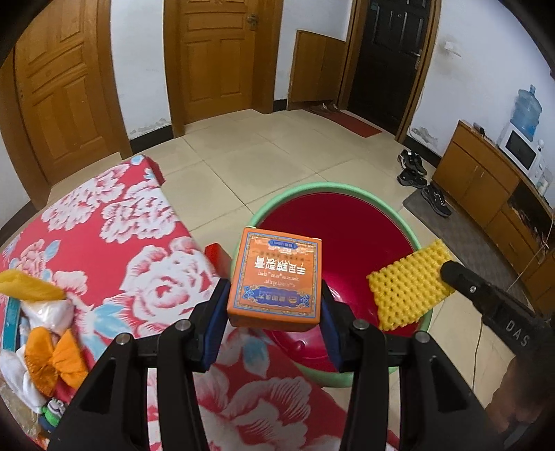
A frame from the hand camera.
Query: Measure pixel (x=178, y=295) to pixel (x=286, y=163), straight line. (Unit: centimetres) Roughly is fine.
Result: My estimate is 122 centimetres.
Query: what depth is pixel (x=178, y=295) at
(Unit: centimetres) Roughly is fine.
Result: Pixel (x=178, y=295) sits about 15 centimetres away.
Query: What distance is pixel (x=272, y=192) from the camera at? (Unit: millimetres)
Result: Its depth is about 1090 millimetres.
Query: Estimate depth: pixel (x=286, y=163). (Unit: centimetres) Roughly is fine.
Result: I'd estimate 127 centimetres.
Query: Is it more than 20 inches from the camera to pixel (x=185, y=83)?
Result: Yes.
